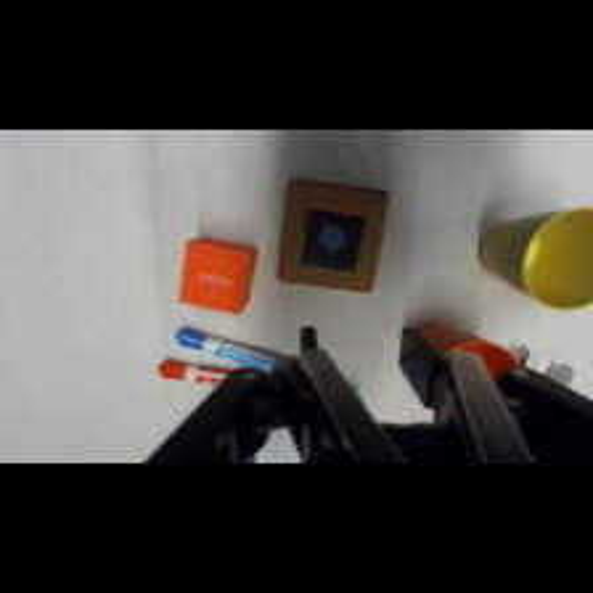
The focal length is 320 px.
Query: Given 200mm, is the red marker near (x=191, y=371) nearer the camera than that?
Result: no
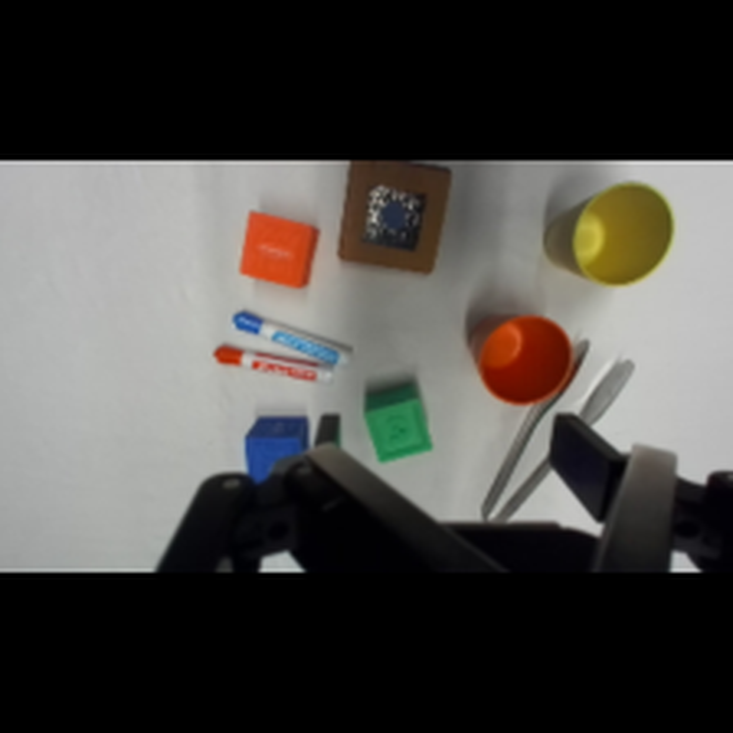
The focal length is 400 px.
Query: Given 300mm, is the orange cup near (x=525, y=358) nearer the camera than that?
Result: no
